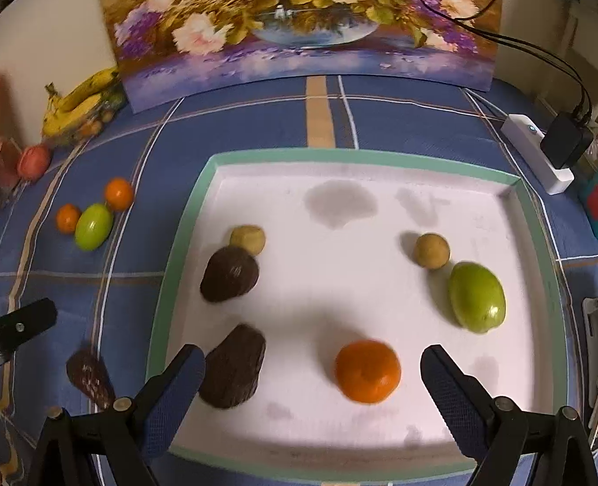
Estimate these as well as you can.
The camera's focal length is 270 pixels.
Which has the larger distance to the camera, point (168,140) or the tray at (371,277)? Tell me briefly.
The farther one is point (168,140).

Length of the straight line joining point (419,450) and the small yellowish round fruit at (247,240)? Round it. Tell me briefly.
About 7 in.

In this picture, how far from the camera is point (419,450)? Round it. Tell me briefly.
5 in from the camera.

The dark brown fruit at (229,274) is less than 3 in from camera, true?
No

Figure out whether point (339,348) or point (167,102) is nearer the camera. Tell me briefly.
Looks like point (339,348).

